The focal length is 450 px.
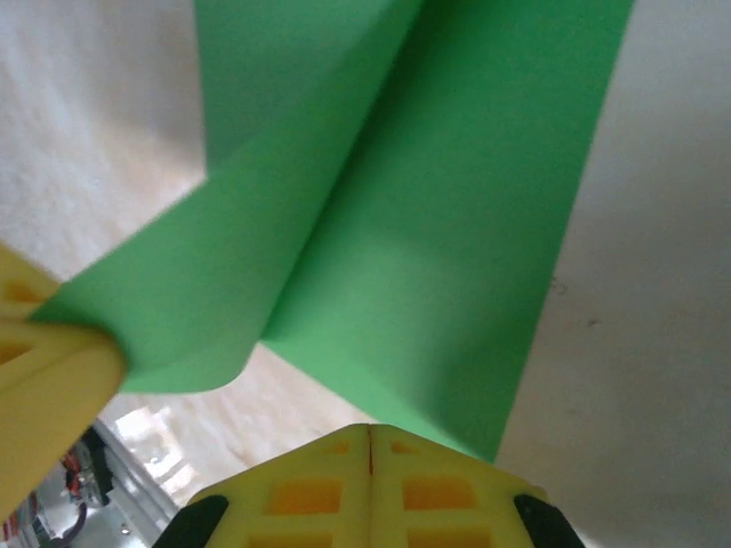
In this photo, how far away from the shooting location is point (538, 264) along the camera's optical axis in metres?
0.07

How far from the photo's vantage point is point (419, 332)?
9.5 cm

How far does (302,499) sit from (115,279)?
0.150ft

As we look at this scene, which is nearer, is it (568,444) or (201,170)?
(568,444)

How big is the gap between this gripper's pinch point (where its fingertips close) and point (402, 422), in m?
0.01

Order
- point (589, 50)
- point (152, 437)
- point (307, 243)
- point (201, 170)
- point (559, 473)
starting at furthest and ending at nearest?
1. point (152, 437)
2. point (201, 170)
3. point (307, 243)
4. point (559, 473)
5. point (589, 50)

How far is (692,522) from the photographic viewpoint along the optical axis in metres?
0.07

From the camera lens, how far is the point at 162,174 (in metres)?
0.14

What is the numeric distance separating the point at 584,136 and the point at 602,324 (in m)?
0.03

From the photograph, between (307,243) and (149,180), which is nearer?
(307,243)

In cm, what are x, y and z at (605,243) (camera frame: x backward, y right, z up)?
(-6.6, 3.6, 0.5)

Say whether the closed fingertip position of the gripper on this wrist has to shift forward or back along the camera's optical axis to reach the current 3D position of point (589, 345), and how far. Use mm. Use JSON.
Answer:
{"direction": "back", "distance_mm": 21}

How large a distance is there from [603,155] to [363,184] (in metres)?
0.04

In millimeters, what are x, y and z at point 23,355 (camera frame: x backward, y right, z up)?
(-65, -50, -11)

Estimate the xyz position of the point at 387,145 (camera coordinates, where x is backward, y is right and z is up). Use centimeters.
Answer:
(-8.6, 0.4, 2.5)

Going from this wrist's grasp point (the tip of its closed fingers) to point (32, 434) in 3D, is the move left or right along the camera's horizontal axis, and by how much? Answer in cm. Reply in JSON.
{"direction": "left", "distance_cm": 5.2}

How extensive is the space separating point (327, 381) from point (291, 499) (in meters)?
0.05

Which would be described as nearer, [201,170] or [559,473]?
[559,473]

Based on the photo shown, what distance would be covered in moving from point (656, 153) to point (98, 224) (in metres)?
0.21

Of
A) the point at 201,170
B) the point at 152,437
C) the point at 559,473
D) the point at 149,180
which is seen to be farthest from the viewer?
the point at 152,437

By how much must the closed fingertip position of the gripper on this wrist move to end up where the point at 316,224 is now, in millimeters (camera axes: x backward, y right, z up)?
(-11, -12, 48)

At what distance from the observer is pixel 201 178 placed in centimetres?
13.1

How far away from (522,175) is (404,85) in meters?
0.03

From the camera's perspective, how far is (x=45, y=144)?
210 millimetres

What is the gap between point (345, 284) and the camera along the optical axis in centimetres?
10.5

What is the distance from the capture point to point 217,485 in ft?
0.22

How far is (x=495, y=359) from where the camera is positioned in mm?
84
